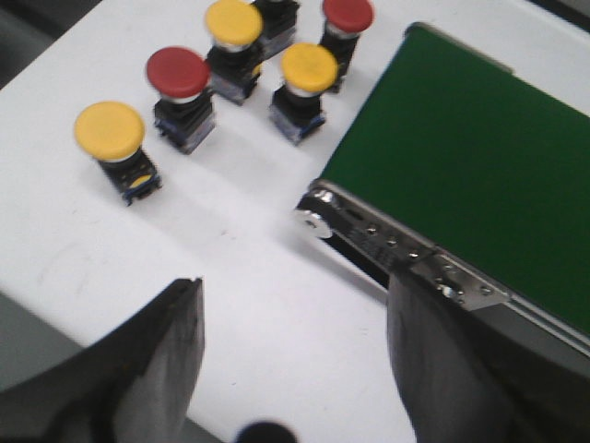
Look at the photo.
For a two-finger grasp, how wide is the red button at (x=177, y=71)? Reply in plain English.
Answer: Just about 3.8cm.
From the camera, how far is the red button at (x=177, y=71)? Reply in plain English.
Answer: That's 28.1cm.
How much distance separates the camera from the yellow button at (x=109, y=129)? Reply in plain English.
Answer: About 25.8cm.
